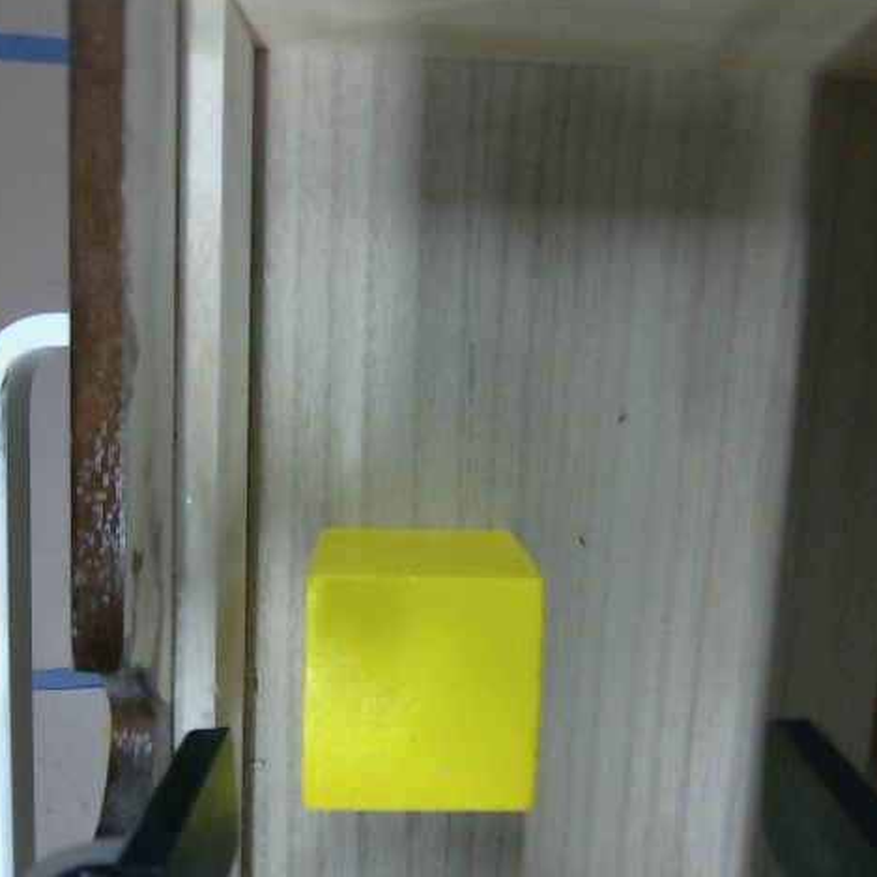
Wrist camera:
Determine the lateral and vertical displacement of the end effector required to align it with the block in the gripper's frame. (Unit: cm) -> 1.3 centimeters to the left and 1.9 centimeters up in the tool frame.
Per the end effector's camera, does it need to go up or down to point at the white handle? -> Head up to aim at the white handle.
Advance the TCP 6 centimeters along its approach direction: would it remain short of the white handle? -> no
